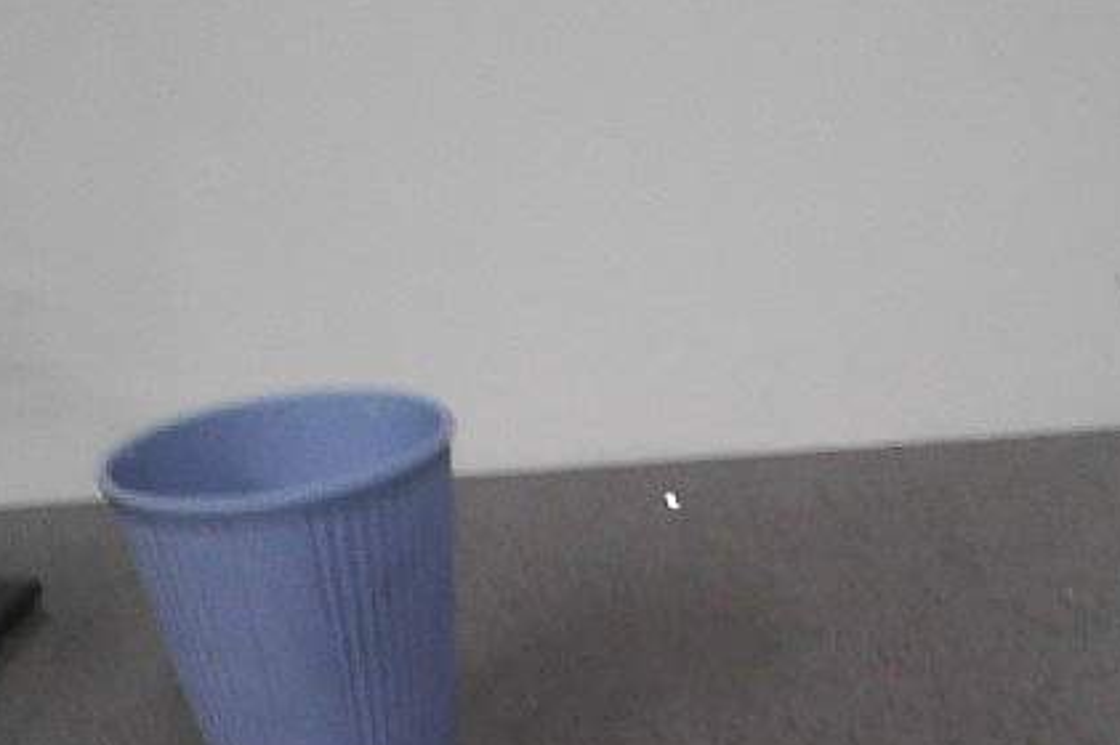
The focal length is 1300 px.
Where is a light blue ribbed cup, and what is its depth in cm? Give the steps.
Location: (288, 525)
Edges: (160, 626), (453, 626)
Apparent span = 453 - 160 = 293 px
True span ≈ 6.9 cm
Distance = focal length * true span / apparent span = 1300 * 6.9 / 293 = 30.6 cm
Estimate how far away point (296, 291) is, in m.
0.56
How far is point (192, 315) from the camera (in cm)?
57.0
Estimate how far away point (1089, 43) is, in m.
0.52
